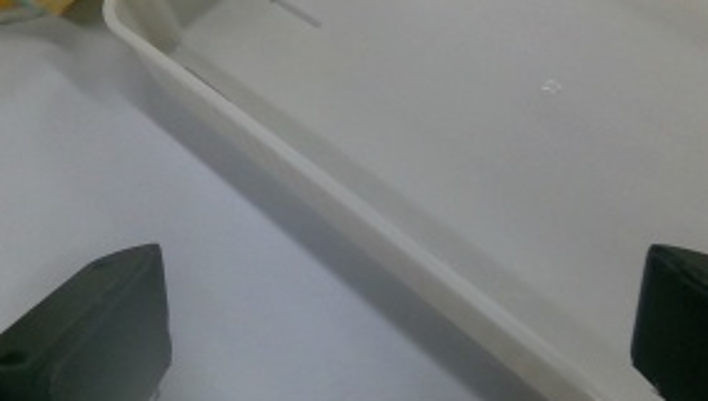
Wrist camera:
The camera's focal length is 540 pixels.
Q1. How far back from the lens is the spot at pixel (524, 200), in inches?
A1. 7.6

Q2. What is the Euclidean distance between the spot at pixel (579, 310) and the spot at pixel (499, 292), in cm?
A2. 2.5

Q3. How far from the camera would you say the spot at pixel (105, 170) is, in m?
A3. 0.225

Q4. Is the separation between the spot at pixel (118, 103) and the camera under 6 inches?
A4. No.

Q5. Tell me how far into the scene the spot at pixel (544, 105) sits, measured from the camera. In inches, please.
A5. 8.4

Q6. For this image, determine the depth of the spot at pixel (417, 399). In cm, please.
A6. 16.3

